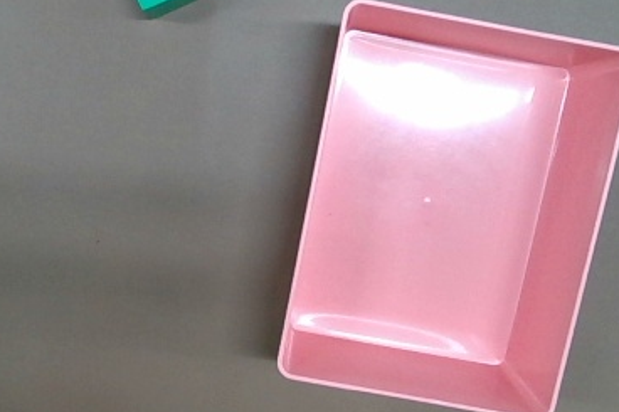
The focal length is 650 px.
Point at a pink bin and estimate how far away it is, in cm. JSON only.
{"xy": [471, 133], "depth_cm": 62.3}
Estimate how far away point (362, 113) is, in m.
0.624
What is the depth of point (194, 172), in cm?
63.8
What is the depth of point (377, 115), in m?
0.624
